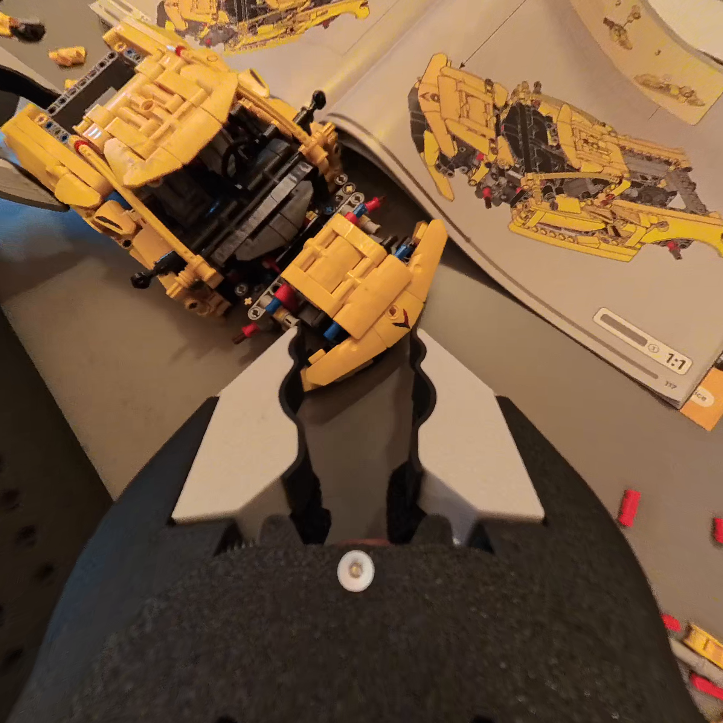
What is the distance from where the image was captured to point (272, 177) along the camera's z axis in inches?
5.68

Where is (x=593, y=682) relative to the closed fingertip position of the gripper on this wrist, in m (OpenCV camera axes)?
(0.031, 0.056, -0.113)

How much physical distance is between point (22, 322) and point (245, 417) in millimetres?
225

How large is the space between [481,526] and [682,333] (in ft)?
0.553

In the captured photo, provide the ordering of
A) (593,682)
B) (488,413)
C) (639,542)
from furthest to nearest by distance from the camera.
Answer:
1. (639,542)
2. (488,413)
3. (593,682)

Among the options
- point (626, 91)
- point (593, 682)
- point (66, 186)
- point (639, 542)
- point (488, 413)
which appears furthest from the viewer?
point (626, 91)

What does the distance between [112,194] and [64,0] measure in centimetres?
28.8

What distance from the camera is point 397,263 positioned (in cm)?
13.7

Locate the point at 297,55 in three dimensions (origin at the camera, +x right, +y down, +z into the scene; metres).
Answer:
(-0.041, -0.197, 0.195)

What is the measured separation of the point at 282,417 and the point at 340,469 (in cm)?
8.3

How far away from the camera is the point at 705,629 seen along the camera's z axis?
0.124 meters

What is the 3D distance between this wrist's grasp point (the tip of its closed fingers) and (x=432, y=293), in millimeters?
51

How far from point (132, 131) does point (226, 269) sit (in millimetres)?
68

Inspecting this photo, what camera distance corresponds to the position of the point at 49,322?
0.643 ft

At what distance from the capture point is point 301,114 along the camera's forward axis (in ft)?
0.491

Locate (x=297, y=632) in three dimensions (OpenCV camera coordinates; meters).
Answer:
(-0.009, 0.038, 0.043)

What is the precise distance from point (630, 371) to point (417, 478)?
0.475ft

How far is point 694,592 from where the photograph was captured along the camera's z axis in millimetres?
128

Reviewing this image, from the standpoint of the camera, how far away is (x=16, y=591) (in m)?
0.139

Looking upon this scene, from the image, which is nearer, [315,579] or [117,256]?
[315,579]

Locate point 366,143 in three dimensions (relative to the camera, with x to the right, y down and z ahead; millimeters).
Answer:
(3, -111, 154)

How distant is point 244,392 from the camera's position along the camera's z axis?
0.094 meters

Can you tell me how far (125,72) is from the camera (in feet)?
0.590

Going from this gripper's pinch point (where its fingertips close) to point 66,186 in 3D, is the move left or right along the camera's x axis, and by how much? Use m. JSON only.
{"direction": "left", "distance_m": 0.151}

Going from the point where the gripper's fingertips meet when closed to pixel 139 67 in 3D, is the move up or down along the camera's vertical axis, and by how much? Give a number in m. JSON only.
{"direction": "up", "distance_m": 0.124}

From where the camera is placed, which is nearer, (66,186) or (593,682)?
(593,682)

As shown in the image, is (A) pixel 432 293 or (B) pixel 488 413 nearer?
(B) pixel 488 413
